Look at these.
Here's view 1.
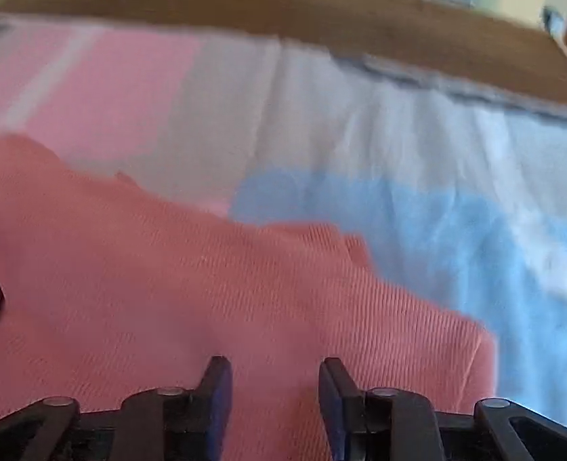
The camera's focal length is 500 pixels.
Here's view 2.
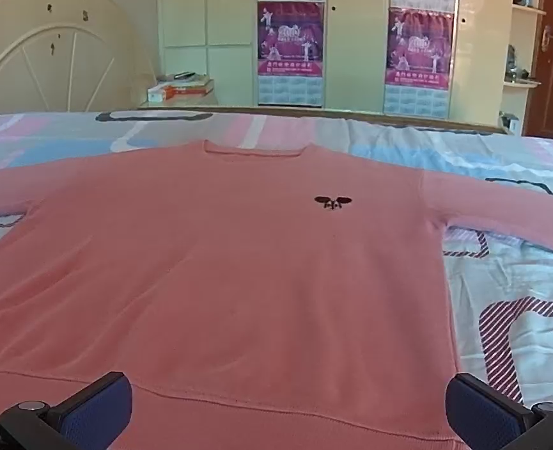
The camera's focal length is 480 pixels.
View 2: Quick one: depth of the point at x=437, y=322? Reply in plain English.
In camera coordinates, the point at x=437, y=322 has a depth of 15.6 inches.
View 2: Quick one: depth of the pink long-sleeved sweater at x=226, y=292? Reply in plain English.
The depth of the pink long-sleeved sweater at x=226, y=292 is 17.0 inches.
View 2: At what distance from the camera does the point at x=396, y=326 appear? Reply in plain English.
The distance between the lens and the point at x=396, y=326 is 15.4 inches.
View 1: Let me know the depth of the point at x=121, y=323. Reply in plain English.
The z-distance from the camera to the point at x=121, y=323 is 6.2 inches.
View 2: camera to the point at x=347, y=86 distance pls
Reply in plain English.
The camera's distance to the point at x=347, y=86 comes out to 109.1 inches.
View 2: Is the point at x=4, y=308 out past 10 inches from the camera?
yes
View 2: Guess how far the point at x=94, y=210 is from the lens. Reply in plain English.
The distance between the lens and the point at x=94, y=210 is 22.7 inches.
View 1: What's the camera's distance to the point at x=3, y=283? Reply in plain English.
The point at x=3, y=283 sits 6.9 inches from the camera.
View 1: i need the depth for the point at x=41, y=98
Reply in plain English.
The point at x=41, y=98 is at a depth of 12.9 inches.
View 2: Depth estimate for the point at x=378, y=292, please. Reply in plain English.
As far as I can tell, the point at x=378, y=292 is 17.1 inches from the camera.
